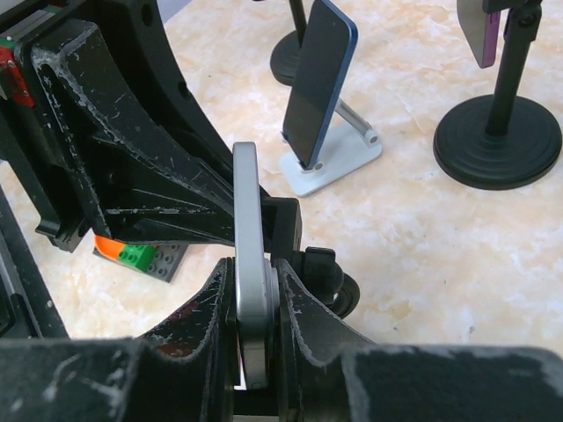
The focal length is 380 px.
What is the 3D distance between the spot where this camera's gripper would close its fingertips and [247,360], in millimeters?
51

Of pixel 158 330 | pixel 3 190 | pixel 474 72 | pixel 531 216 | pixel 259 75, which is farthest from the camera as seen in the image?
pixel 3 190

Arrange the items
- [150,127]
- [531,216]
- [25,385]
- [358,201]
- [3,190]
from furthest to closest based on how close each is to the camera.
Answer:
[3,190]
[358,201]
[531,216]
[150,127]
[25,385]

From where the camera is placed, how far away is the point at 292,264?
0.515 ft

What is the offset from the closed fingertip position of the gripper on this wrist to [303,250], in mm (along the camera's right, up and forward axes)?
(31, -19, 251)

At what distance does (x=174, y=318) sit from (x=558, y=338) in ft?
1.070

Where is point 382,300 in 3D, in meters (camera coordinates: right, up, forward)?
(0.092, -0.082, 0.350)

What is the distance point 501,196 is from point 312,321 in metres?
0.347

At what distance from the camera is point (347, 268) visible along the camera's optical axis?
0.375 m

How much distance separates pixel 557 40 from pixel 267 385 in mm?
511

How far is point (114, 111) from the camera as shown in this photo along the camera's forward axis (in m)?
0.128

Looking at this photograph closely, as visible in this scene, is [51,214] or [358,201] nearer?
[51,214]

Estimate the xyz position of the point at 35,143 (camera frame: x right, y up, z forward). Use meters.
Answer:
(-0.089, 0.024, 0.133)

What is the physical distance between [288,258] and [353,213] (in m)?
0.256

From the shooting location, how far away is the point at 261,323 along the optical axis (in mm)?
91

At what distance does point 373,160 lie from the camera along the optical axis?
0.428m

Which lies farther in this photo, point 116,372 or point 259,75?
point 259,75

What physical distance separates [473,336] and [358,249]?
0.124 metres

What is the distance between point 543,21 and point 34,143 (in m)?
0.547

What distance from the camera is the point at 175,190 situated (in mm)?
163

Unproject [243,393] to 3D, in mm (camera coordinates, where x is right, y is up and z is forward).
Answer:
(-12, -55, 113)

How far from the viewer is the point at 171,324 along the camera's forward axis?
82 mm

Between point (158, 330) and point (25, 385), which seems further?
point (158, 330)

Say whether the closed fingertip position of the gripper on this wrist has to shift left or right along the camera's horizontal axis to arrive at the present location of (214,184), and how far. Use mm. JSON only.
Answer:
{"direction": "left", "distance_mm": 20}

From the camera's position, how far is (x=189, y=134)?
0.163 m

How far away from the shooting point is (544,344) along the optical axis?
0.297 metres

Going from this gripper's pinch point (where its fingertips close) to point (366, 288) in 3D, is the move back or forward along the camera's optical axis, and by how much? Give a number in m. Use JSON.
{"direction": "forward", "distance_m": 0.212}
